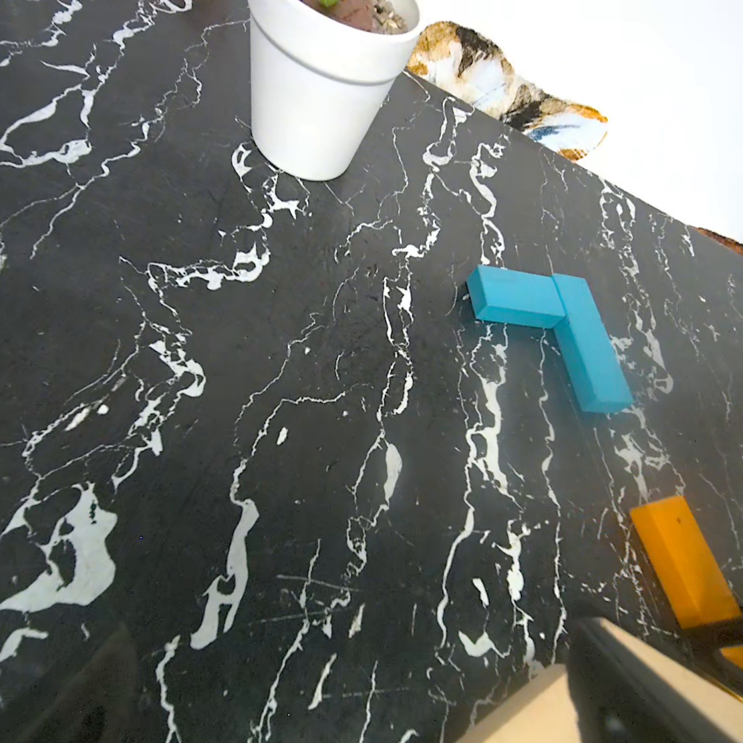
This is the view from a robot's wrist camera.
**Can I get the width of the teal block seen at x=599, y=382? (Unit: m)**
0.031

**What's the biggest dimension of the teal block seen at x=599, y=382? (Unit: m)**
0.090

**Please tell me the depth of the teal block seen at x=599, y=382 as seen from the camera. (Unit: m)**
0.264

